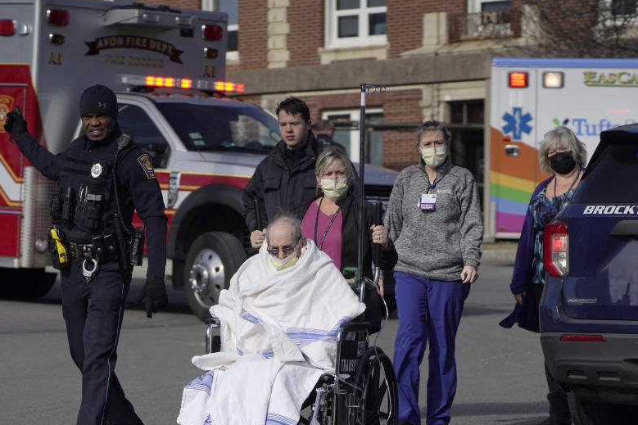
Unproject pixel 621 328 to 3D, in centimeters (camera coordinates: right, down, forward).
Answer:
(151, 58, 1417)

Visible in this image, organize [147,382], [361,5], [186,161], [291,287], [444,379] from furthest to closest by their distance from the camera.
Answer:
1. [361,5]
2. [186,161]
3. [147,382]
4. [444,379]
5. [291,287]

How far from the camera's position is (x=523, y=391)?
823 inches

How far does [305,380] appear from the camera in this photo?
1346cm

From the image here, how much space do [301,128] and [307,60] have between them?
42071mm

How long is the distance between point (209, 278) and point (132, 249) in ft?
44.6

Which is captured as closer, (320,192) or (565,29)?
(320,192)

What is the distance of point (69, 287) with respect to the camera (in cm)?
1478

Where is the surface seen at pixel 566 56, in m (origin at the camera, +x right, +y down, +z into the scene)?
(4.06, -2.57, 46.61)

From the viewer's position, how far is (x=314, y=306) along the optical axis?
14.0 m

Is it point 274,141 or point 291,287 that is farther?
point 274,141

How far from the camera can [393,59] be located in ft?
181

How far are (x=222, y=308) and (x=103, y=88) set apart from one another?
153cm

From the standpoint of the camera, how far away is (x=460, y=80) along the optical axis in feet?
174

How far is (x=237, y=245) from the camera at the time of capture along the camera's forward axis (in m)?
28.1

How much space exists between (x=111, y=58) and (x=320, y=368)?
17.6 m

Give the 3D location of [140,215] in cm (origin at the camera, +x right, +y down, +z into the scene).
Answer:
(-94, 2, 1487)

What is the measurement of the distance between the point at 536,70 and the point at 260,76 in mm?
21943

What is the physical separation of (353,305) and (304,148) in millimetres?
2376

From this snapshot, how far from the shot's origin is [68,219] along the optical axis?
48.6 ft

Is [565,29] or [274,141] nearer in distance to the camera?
[274,141]

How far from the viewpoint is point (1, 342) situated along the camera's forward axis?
25349 millimetres

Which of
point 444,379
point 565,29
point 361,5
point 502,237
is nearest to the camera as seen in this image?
point 444,379
